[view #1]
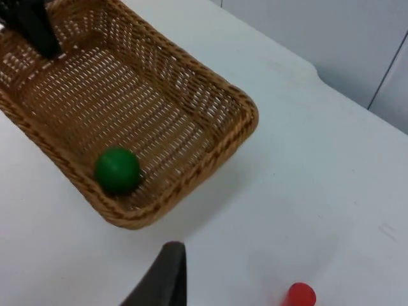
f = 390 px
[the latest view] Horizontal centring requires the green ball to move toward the right.
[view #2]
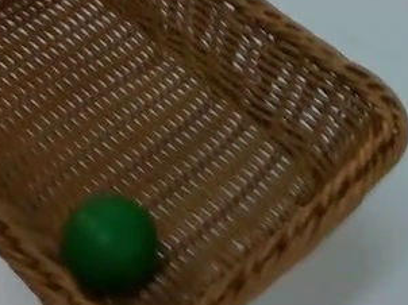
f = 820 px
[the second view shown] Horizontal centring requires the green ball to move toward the right.
